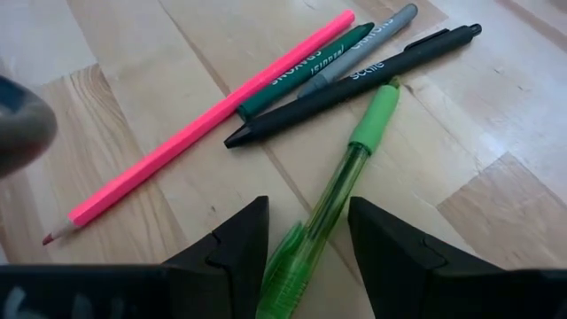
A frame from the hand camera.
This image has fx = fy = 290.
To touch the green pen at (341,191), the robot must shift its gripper one centimetre to the right, one centimetre up and one centimetre forward.
